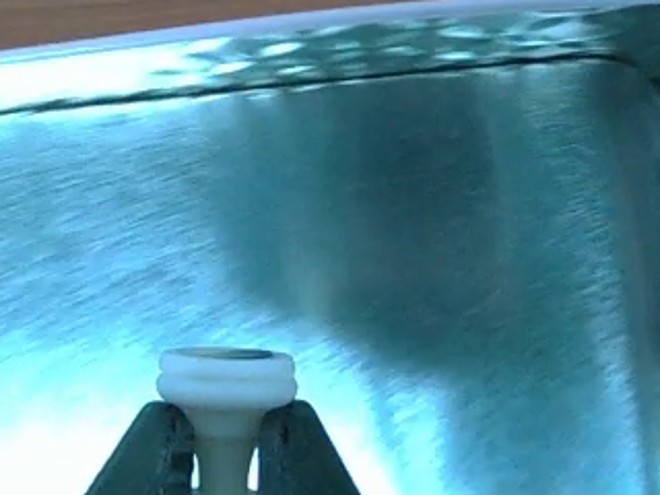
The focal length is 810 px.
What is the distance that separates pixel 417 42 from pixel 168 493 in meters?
0.075

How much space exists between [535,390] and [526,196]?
0.032m

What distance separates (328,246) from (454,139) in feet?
0.093

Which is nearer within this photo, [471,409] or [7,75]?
[7,75]

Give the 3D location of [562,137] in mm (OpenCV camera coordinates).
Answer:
(38, -19, 139)

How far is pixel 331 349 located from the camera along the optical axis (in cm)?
14.4

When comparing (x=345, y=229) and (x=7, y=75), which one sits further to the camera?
(x=345, y=229)

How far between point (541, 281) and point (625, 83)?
3.5 centimetres

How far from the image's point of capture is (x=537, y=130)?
13.9cm

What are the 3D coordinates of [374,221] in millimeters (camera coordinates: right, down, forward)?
(7, -5, 142)

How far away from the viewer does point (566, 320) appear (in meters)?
0.141

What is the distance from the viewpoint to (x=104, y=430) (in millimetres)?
148

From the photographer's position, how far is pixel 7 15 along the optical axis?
0.147m

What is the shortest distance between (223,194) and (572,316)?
6.2 centimetres

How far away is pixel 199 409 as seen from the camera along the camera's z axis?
8.5cm

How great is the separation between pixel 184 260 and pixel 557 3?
0.256 ft

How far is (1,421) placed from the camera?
149 mm

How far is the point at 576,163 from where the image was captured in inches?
5.47

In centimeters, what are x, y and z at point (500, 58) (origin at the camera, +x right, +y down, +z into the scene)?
(2.8, -3.1, 13.4)

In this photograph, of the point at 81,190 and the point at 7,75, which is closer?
the point at 7,75

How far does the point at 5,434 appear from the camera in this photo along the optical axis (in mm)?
149
